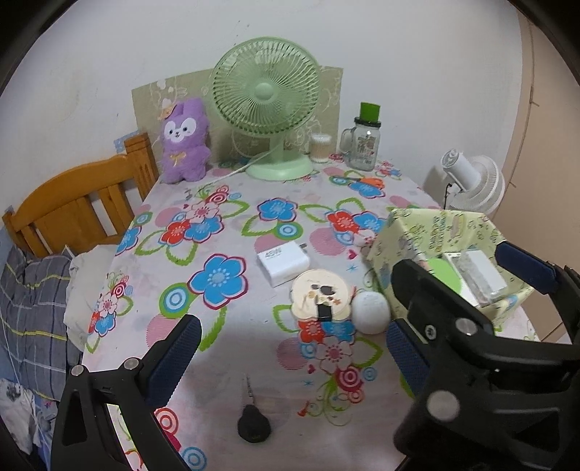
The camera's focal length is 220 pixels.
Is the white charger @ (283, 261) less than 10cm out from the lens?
No.
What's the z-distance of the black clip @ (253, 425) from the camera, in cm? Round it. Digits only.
16
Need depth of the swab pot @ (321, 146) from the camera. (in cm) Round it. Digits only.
55
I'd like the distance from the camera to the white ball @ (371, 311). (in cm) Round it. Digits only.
23
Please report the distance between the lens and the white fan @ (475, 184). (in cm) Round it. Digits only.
59
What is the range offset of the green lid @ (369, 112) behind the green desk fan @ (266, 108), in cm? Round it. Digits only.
10
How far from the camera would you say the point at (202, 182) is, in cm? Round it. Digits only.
50
